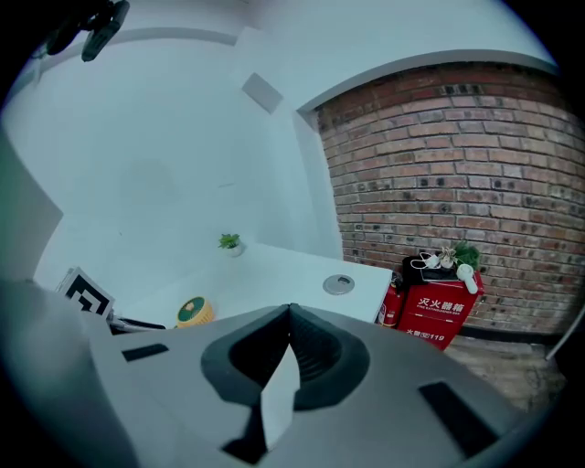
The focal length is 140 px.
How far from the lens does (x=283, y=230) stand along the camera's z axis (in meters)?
0.793

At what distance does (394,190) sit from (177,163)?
95.7 cm

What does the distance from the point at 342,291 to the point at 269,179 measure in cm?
64.9

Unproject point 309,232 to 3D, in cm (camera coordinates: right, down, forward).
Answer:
(9.4, -2.8, 79.8)

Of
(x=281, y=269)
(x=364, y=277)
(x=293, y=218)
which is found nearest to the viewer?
(x=364, y=277)

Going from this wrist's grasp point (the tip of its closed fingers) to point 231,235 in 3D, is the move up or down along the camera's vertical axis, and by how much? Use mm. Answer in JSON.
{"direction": "up", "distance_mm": 62}

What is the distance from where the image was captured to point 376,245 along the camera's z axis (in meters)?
0.734

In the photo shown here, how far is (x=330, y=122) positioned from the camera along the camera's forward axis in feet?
2.080

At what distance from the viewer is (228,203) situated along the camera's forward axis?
0.572m

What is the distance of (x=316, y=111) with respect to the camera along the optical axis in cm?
65.0

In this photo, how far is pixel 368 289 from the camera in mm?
237

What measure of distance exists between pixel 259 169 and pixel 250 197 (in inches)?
6.27

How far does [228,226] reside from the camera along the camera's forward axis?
0.582 meters

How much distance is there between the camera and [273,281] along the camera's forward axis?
33.5 centimetres

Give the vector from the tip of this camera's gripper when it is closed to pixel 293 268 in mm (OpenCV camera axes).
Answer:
(9, 32, 269)

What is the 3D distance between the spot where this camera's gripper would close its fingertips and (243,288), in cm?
26.8

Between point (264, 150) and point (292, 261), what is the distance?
0.615 meters

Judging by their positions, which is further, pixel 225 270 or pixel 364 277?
pixel 225 270

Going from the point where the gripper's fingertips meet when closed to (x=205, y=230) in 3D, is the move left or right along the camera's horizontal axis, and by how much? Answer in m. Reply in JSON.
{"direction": "left", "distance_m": 0.357}

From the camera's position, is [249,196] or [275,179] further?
[275,179]

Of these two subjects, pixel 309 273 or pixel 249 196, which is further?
pixel 249 196

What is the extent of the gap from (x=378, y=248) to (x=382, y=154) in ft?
1.659

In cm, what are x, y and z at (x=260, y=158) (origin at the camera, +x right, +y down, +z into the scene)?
(-16.8, -41.2, 65.4)

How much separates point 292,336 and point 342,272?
0.238m

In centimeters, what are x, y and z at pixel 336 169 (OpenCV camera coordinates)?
(25.3, -39.5, 73.6)

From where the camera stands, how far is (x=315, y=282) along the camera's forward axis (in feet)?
0.972

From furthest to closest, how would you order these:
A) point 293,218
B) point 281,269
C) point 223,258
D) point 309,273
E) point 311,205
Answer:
point 293,218 → point 311,205 → point 223,258 → point 281,269 → point 309,273
